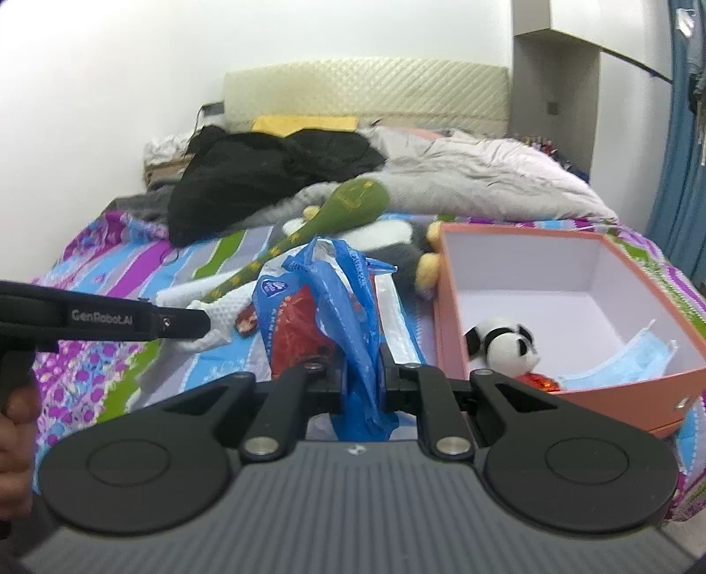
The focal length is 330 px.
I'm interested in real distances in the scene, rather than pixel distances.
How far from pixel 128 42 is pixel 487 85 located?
2.224m

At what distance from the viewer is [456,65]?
1.661 metres

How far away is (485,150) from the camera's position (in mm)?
1168

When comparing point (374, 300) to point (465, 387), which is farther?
point (374, 300)

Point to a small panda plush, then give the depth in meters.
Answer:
[503,345], 0.336 meters

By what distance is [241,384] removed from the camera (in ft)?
0.271

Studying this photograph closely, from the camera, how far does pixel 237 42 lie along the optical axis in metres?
1.651

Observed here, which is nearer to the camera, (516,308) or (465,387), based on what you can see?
(465,387)

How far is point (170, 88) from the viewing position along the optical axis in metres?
1.704

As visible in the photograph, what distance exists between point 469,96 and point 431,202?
1.466 meters

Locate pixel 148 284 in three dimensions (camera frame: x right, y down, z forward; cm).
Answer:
(-41.4, 2.3, 55.0)

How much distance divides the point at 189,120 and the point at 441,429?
2.449m

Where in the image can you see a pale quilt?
[480, 176]

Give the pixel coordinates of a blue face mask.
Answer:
(626, 358)

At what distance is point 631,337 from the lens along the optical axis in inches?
14.02

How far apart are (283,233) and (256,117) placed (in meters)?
1.666

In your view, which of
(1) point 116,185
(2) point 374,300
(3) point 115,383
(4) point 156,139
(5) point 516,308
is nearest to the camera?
(2) point 374,300

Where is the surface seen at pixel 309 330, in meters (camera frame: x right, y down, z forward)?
(-0.023, 0.027, 0.151)

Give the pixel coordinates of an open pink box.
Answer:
[569,397]

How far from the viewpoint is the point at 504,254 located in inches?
19.70

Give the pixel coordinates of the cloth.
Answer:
[222, 309]

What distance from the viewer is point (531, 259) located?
496 mm
